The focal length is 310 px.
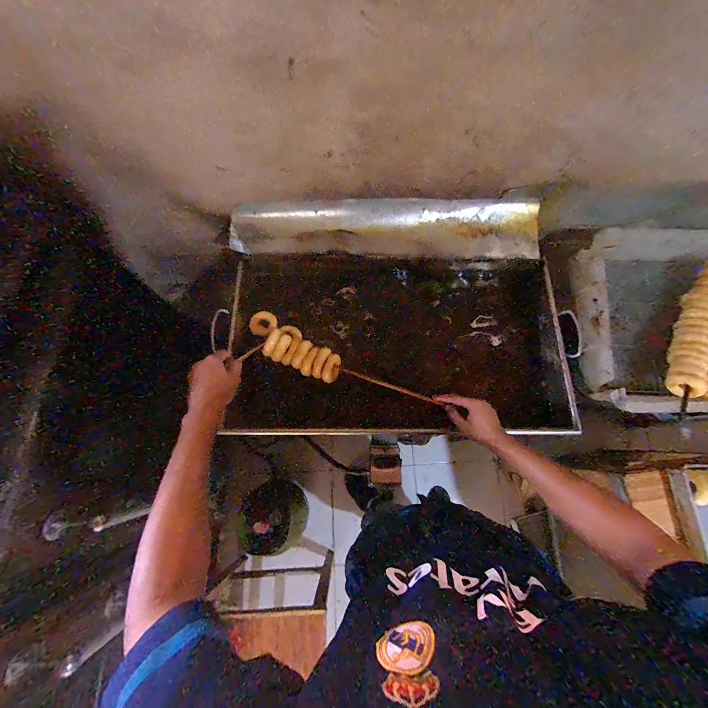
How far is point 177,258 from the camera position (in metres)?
0.757

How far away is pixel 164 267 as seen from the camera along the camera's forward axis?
74.2 cm

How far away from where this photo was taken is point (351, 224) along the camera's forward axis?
2.829ft

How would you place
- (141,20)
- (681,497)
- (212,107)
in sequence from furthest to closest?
(681,497) → (212,107) → (141,20)

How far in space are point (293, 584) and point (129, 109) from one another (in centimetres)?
150.8

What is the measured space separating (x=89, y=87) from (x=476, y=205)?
872 mm

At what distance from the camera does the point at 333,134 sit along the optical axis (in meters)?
0.724

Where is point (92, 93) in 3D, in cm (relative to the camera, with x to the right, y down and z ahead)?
(-49.0, -48.8, 57.7)

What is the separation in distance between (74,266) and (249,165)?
0.439 metres

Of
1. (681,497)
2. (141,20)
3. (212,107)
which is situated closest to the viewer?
(141,20)

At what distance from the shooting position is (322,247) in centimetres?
87.8

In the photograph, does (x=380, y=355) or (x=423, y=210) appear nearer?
(x=423, y=210)

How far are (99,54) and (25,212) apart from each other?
1.030ft

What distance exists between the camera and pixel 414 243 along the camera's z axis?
889 millimetres

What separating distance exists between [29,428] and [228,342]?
1.273ft

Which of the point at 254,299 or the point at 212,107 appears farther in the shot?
the point at 254,299

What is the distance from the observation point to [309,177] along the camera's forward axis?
2.592 ft

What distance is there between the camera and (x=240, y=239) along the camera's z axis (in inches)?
32.51

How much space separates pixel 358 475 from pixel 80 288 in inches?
32.15

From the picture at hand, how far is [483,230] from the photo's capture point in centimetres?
88.4

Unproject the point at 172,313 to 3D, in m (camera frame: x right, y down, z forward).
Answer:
(-0.442, -0.099, 0.749)

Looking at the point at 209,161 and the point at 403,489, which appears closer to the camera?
the point at 209,161

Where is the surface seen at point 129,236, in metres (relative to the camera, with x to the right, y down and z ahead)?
(-0.503, -0.263, 0.688)
